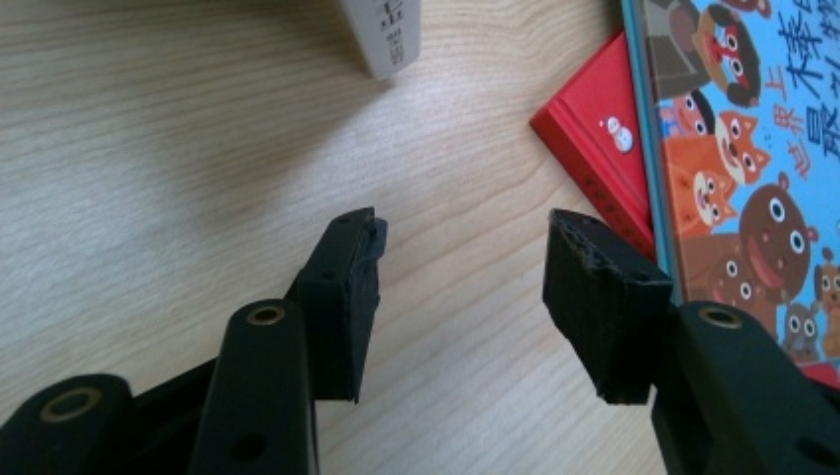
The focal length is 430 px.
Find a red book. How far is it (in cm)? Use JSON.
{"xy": [595, 139], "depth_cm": 14.8}
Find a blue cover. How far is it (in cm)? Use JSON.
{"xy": [753, 149], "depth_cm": 16.9}
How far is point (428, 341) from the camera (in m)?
0.123
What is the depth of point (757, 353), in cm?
6.0
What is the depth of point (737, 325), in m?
0.066
